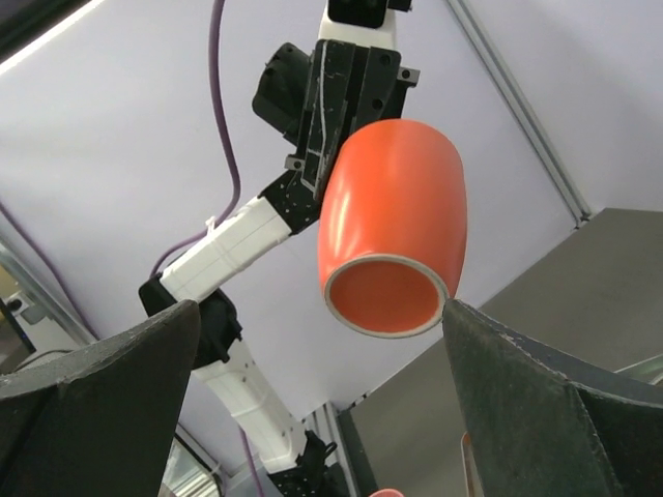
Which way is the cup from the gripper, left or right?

right

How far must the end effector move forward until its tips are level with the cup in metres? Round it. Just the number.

0.05

